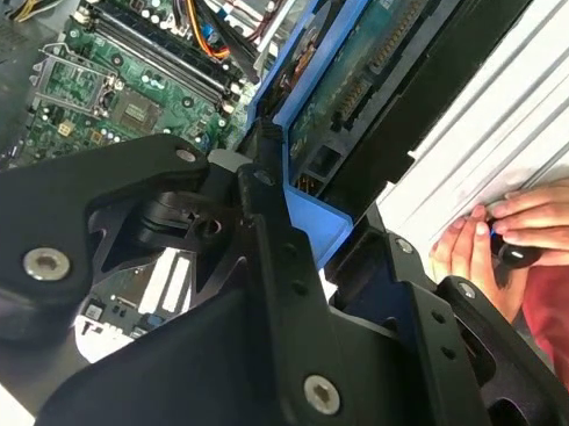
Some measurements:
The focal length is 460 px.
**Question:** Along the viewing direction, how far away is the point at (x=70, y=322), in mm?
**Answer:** Depth: 69 millimetres.

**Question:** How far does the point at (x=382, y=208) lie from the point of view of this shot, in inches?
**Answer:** Approximately 20.8 inches.

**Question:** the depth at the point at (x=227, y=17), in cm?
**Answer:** Depth: 36.4 centimetres.

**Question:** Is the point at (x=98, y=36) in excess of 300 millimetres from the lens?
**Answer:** yes

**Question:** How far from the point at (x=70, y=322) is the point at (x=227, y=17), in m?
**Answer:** Somewhere around 0.343 metres.

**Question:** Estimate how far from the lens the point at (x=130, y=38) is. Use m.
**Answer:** 0.407 metres or so.

